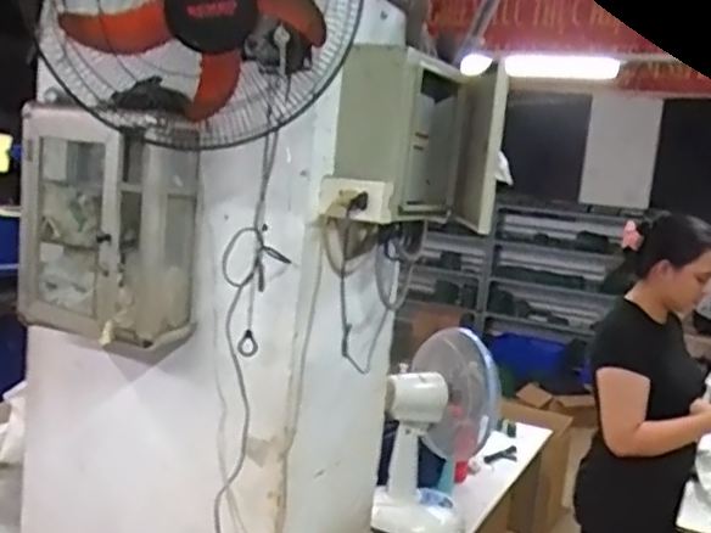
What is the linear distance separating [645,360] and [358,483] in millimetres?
849

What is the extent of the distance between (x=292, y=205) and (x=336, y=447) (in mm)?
607

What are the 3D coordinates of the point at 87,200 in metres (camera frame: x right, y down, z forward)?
(-0.479, -0.118, 1.350)

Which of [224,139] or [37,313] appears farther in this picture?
[37,313]

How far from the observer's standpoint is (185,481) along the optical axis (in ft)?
5.245

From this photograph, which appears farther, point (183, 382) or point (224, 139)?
point (183, 382)

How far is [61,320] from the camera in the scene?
4.795ft

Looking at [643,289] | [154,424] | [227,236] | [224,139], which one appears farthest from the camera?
[643,289]

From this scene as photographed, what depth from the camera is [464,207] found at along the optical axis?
1540 mm

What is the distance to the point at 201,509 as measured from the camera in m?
1.632

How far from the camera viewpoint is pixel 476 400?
2149 millimetres

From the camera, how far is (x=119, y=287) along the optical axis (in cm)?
133.3

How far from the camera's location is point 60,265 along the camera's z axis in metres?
1.466

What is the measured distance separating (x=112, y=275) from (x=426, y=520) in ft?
4.115

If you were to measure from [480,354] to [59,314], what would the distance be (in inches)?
45.43

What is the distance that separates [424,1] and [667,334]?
1.098 meters

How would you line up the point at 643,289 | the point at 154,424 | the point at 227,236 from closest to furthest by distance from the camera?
the point at 227,236 < the point at 154,424 < the point at 643,289

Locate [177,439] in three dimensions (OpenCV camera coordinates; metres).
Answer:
(-0.362, 0.352, 1.535)

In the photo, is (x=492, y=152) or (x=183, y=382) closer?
(x=492, y=152)

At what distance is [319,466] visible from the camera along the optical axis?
5.137 ft

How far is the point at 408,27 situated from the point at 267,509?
972 millimetres

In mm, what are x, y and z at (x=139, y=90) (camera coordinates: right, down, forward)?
(-334, -272, 1169)

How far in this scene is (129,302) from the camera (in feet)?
4.527
